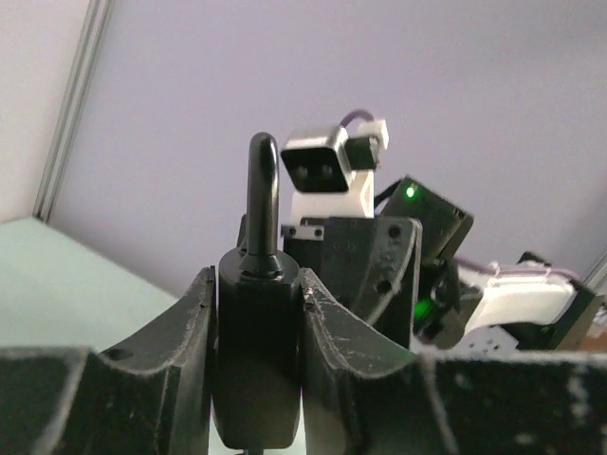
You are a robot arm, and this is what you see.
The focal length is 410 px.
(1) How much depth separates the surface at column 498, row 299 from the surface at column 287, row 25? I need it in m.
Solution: 0.317
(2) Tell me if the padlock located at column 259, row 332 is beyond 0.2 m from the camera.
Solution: nope
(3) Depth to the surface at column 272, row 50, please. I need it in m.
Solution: 0.738
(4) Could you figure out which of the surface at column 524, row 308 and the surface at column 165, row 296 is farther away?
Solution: surface at column 165, row 296
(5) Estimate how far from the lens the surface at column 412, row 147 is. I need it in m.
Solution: 0.741
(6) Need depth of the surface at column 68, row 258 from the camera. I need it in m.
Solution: 0.770
